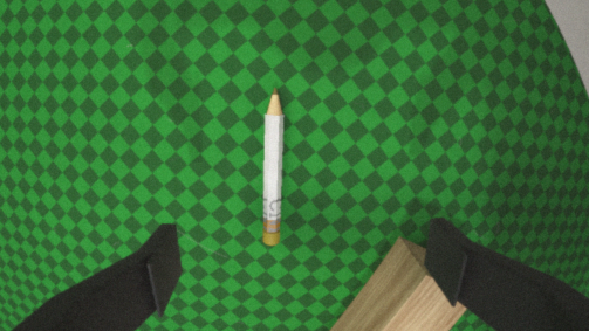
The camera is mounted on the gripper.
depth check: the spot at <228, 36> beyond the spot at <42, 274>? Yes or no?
No
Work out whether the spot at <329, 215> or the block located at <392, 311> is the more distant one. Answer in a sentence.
Between the spot at <329, 215> and the block located at <392, 311>, the object deeper in the scene is the spot at <329, 215>.
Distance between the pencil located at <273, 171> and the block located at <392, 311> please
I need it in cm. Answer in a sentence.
Measured in 3D, the distance from the pencil located at <273, 171> to the block located at <392, 311> is 10.2 cm.
